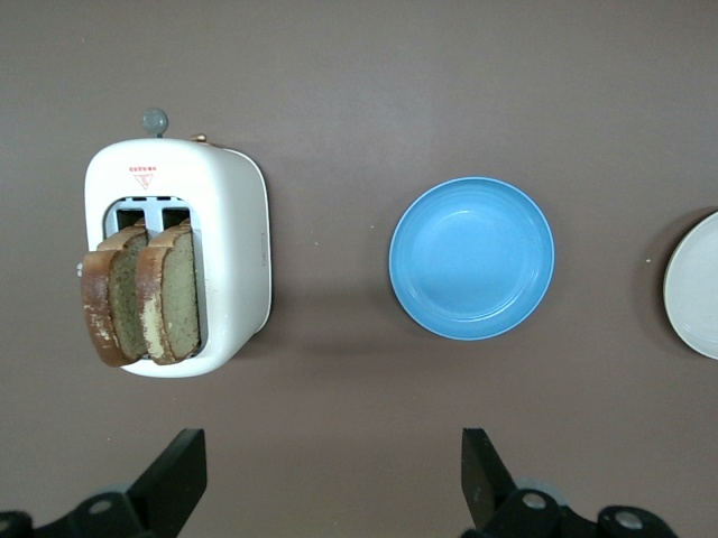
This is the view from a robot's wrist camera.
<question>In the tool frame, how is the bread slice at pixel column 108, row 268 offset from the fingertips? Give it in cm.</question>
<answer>left 18.2, then up 5.2, then forward 16.7</answer>
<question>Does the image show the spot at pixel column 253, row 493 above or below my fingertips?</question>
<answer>below</answer>
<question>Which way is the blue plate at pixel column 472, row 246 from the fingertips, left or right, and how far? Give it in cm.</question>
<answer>right 14.5</answer>
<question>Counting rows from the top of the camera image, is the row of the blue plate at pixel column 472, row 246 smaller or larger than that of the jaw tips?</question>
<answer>smaller</answer>
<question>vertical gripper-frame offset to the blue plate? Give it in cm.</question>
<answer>up 6.3</answer>
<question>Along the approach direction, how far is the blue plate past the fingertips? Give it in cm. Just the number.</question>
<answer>37.9</answer>
